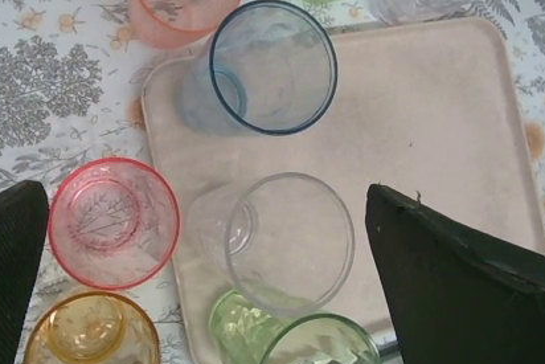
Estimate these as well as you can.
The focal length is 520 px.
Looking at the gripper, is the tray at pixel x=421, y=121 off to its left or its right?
Right, I think.
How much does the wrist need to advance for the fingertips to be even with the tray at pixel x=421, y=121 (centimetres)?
Around 24.9 cm forward.
